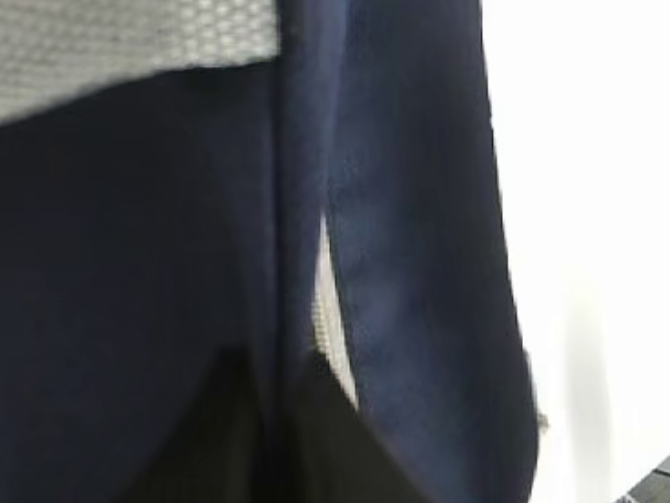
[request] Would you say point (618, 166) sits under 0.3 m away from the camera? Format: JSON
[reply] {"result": false}
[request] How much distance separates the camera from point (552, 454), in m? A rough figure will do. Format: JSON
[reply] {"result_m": 0.58}
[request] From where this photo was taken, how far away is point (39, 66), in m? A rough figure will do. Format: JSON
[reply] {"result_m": 0.12}
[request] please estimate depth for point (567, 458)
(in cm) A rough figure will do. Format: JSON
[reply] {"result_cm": 59}
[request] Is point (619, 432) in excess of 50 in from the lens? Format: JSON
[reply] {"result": false}
